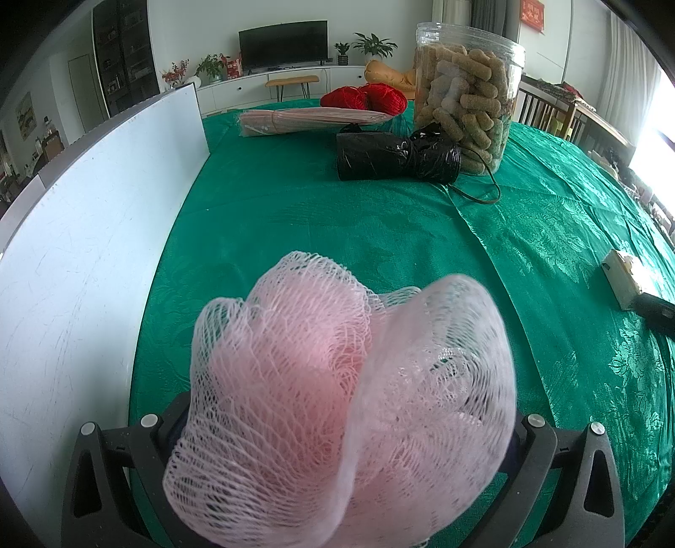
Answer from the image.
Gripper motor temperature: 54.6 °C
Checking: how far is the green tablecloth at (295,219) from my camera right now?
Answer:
About 17.8 centimetres.
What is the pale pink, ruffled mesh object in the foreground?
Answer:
It is a mesh bath sponge.
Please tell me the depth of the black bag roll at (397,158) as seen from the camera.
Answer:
About 19.0 centimetres.
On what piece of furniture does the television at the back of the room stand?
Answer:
The television stands on a long, low white cabinet.
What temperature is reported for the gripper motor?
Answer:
54.6 °C
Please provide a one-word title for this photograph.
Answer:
Tabletop
